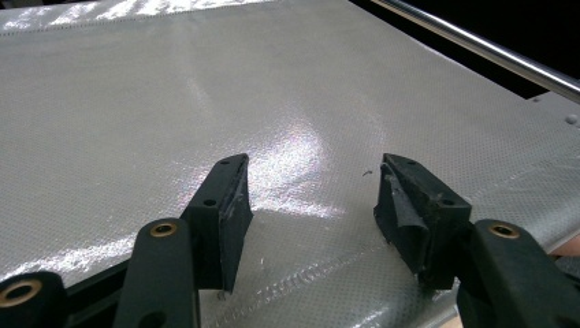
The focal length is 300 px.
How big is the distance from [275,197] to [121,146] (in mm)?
112

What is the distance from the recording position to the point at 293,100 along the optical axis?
0.233 meters

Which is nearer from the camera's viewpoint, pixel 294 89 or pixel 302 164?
pixel 302 164

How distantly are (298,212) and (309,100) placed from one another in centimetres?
11.6

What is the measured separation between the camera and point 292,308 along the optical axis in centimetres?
9.5

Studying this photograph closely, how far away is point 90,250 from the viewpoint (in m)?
0.126

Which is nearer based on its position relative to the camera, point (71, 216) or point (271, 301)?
point (271, 301)

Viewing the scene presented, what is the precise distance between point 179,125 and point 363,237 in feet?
0.488

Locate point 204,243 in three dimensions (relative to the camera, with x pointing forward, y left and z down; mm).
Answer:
(72, 21, 19)

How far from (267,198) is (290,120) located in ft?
0.252

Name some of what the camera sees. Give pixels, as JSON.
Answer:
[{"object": "sheet", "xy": [170, 82]}]

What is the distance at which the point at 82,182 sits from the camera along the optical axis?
17.0 centimetres

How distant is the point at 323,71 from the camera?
0.881 feet

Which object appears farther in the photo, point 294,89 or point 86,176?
point 294,89

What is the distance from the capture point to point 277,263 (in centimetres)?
11.3

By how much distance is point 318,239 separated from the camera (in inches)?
4.96

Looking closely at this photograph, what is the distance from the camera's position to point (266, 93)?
24.0 cm

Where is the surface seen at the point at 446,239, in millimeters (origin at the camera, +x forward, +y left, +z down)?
(75, -40, 19)
